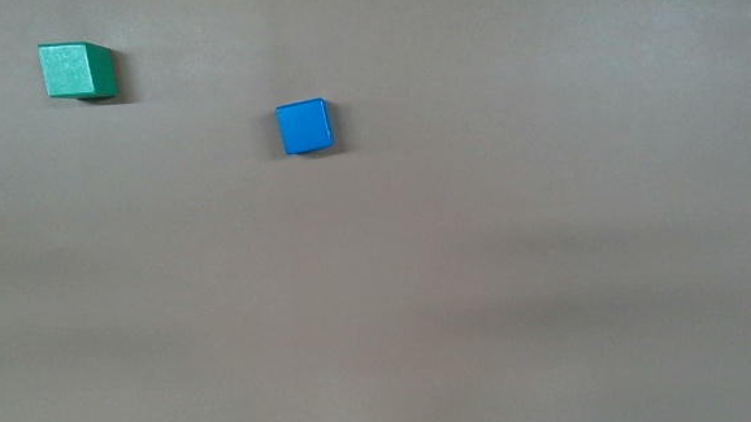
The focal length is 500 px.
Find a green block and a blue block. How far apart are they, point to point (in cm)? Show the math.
Green block: at (78, 72), depth ≈ 49.7 cm
Blue block: at (303, 121), depth ≈ 52.1 cm
Gap across the image ≈ 22.6 cm
Depth gap = 52.1 - 49.7 = 2.4 cm
Total distance = √(gap across the image² + depth gap²) = √(22.6² + 2.4²) = 22.7 cm
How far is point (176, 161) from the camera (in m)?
0.57
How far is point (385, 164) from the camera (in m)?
0.58
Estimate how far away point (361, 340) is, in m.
0.65
